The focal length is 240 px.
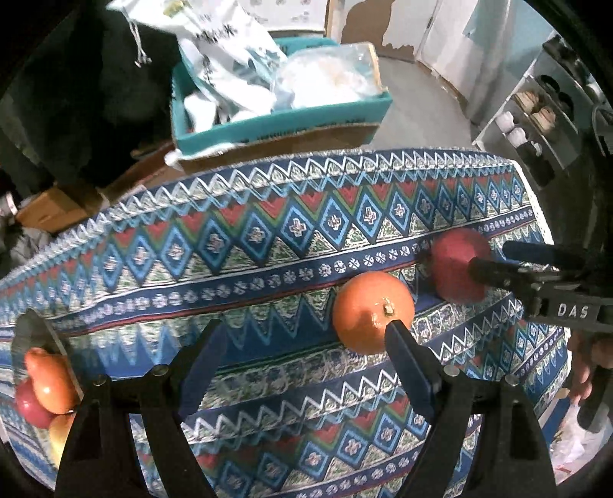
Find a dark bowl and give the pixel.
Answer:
(35,333)

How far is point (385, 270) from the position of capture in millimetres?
212

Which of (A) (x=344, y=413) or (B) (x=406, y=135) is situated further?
(B) (x=406, y=135)

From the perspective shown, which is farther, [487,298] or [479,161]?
[479,161]

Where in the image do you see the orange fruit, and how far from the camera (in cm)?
[374,312], 14.8 cm

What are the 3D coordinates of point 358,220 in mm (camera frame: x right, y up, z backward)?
(50, 36, -215)

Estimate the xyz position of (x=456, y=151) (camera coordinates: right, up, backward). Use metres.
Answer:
(0.203, 0.144, -0.245)

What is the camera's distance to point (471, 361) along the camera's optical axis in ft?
0.621

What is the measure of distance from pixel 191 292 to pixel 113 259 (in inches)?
3.46

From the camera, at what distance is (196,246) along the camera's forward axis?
7.30 inches

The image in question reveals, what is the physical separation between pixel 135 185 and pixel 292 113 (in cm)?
49.0

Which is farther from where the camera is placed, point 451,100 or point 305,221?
point 451,100

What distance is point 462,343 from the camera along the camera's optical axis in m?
0.196

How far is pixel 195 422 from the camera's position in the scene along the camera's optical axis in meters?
0.138

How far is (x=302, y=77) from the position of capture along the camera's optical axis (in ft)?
0.950

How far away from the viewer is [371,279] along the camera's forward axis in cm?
16.0

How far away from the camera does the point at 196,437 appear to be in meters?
0.133

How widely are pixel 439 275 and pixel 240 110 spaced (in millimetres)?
355

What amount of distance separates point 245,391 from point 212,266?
0.106 metres
